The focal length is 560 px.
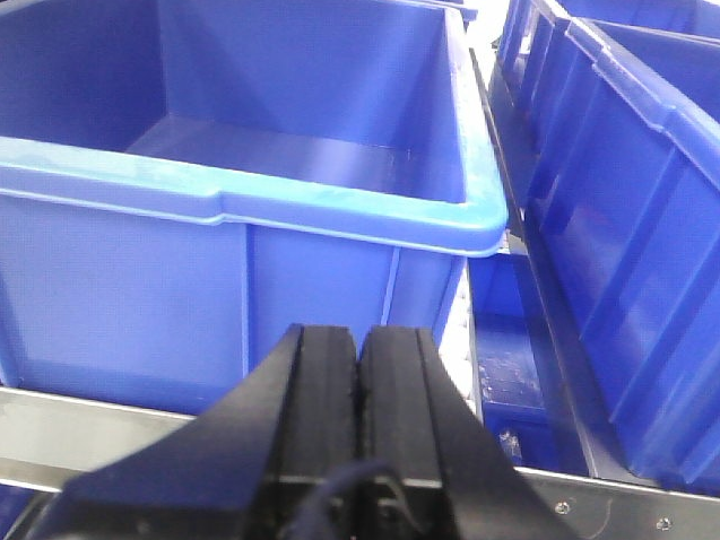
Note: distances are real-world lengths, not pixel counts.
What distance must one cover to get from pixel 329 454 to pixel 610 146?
0.385 metres

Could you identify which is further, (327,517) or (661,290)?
(661,290)

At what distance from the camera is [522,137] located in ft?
2.185

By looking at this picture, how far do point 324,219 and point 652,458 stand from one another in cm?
23.3

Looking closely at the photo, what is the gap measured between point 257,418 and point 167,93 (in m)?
0.647

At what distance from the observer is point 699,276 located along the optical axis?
0.275m

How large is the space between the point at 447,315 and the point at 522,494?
0.211 meters

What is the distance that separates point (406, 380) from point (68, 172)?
0.616 ft

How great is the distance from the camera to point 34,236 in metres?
0.251

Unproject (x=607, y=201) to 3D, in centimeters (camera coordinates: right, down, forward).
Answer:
(17.3, -4.8, 39.5)

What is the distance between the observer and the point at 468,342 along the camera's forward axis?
0.416 m

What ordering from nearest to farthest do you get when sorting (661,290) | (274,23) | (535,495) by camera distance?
(535,495) < (661,290) < (274,23)

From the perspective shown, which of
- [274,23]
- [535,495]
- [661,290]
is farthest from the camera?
[274,23]

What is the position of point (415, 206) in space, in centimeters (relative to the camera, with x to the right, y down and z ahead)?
(2.3, -2.6, 22.9)

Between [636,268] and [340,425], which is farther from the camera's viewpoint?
[636,268]

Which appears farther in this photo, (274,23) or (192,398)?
(274,23)

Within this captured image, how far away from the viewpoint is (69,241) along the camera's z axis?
247mm

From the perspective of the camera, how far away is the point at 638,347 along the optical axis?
329mm

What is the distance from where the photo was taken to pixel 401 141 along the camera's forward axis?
661 millimetres

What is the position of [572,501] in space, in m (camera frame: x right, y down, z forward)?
(0.125, 0.136, 0.342)

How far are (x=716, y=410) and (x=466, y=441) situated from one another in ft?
0.851

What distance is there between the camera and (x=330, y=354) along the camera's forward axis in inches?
4.17

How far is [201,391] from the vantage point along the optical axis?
0.321 metres
